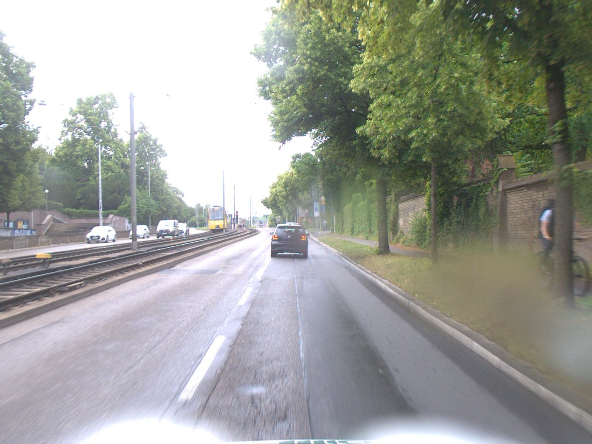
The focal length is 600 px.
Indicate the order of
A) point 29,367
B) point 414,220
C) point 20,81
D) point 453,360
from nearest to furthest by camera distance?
point 29,367
point 453,360
point 414,220
point 20,81

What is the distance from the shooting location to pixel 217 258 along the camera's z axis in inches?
924

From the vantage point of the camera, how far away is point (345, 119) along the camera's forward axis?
21.7 metres

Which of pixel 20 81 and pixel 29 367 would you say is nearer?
pixel 29 367

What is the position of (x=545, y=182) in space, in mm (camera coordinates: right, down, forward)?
(6839, -1042, 16395)

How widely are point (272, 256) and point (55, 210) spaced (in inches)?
2444

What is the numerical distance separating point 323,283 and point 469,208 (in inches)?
389

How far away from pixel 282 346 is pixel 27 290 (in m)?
8.15

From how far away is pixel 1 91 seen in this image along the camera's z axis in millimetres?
41538

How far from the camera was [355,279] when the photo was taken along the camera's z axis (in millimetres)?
15659

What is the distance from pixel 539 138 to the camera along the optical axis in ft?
114

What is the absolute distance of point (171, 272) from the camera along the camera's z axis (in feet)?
55.9

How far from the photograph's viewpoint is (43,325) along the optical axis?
27.9 ft

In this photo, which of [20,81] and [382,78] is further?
[20,81]

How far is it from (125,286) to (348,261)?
10.7 m

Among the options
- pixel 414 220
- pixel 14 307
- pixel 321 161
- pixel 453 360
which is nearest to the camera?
pixel 453 360

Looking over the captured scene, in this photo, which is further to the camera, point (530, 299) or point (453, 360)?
point (530, 299)

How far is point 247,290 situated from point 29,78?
37.8 m

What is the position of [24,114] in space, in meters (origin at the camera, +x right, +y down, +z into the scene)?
(-19.72, -7.41, 43.37)

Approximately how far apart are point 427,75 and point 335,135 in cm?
911

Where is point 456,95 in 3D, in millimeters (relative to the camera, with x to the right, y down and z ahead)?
(4156, -3127, 15478)

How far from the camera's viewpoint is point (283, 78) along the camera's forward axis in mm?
19542

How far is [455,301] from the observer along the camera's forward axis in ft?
32.7
